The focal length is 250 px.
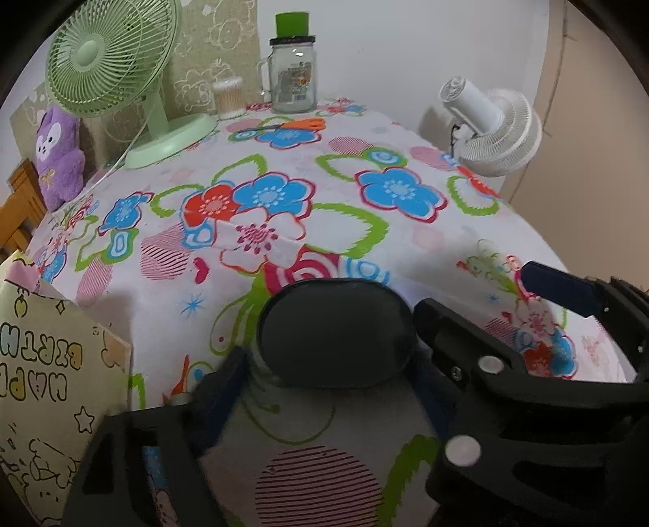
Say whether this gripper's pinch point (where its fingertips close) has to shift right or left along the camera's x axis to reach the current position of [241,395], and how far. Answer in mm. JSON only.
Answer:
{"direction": "left", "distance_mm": 41}

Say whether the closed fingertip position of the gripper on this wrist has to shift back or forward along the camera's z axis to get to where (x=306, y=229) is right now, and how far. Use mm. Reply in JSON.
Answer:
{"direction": "forward", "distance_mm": 41}

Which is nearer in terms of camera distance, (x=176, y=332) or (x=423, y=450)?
(x=423, y=450)

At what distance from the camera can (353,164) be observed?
0.750 ft

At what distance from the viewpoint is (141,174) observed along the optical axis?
0.25 meters

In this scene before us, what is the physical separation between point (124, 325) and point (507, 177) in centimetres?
133.9

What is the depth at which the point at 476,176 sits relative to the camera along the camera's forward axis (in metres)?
0.23

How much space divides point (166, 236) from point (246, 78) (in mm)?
407

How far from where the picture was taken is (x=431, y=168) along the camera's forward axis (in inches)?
9.24

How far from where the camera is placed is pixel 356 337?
10.4 centimetres

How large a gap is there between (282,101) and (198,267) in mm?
327

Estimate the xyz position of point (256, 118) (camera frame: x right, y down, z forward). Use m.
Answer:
(-0.114, -0.268, 0.330)

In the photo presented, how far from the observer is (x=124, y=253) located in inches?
6.39

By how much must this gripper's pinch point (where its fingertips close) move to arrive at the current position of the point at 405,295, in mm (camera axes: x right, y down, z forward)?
(45, -28, 9)

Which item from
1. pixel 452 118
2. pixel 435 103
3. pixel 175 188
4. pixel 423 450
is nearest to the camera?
pixel 423 450

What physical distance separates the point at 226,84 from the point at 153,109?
132 millimetres

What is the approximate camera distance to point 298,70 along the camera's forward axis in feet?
0.91

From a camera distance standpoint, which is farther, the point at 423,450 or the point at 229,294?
the point at 229,294

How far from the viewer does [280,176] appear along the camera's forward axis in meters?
0.21

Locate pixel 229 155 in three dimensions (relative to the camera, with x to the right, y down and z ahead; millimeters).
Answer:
(-115, -150, 249)

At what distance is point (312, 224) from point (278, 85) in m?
0.31

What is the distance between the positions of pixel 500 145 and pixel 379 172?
0.47 m

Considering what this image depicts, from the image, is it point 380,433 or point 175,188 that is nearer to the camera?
point 380,433

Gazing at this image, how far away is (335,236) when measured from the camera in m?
0.17

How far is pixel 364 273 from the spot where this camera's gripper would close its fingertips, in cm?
5.0

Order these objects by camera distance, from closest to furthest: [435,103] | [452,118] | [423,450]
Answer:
[423,450] → [435,103] → [452,118]

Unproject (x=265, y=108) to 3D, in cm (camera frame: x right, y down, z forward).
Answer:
(-11.5, -32.8, 37.2)
